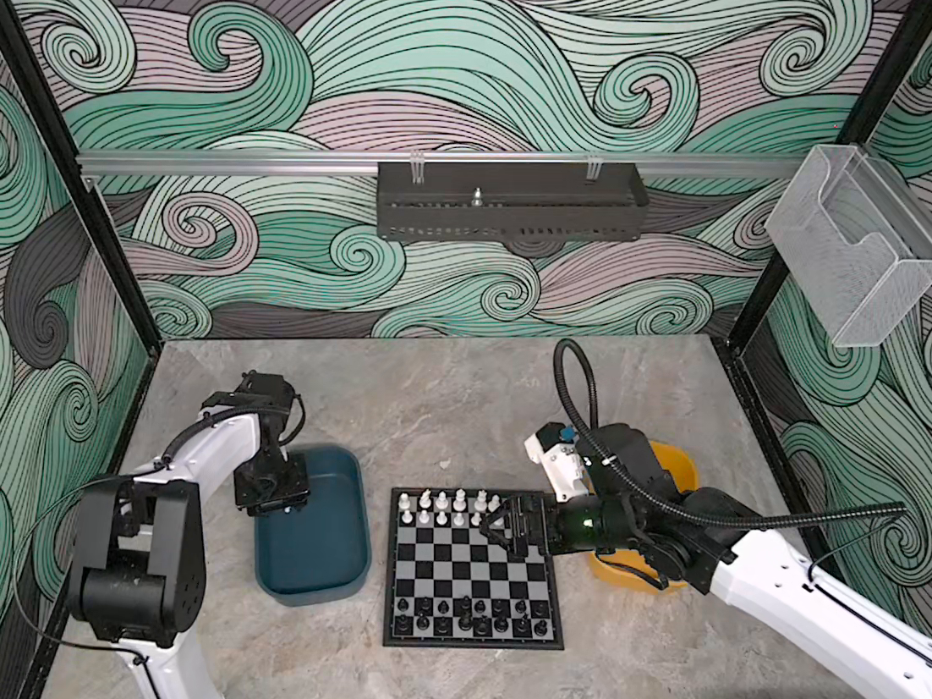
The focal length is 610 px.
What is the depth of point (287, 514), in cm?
98.5
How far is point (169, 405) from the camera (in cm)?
114.2
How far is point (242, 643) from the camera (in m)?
0.857
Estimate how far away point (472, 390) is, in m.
1.173
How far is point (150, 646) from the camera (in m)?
0.529
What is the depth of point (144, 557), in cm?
52.0
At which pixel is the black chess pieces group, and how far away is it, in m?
(461, 615), 0.850 m
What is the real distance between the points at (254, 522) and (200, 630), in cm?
16.3
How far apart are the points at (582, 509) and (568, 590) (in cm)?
31.1
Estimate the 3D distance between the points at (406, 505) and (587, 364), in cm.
38.5
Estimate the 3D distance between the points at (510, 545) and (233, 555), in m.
0.477
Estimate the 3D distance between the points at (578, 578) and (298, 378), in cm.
62.7
